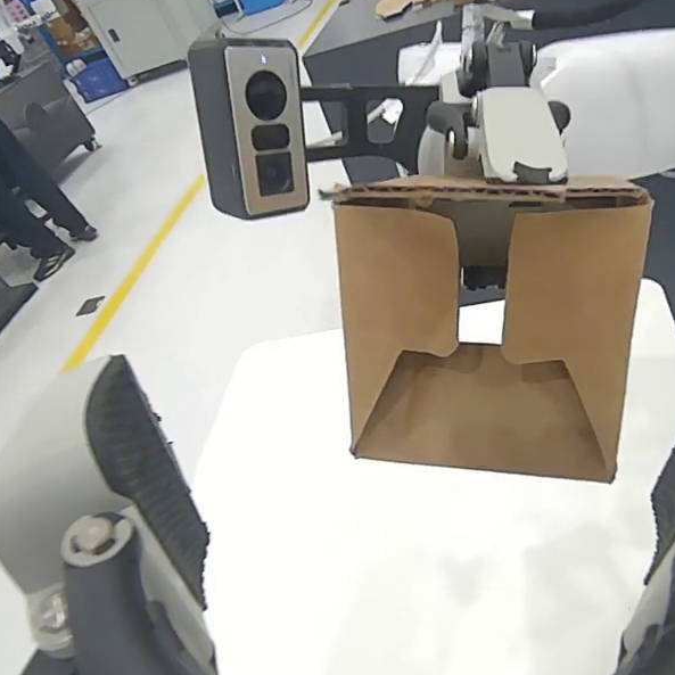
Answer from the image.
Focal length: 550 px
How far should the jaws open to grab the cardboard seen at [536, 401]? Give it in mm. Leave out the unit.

76

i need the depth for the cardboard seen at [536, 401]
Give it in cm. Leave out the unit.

15.8

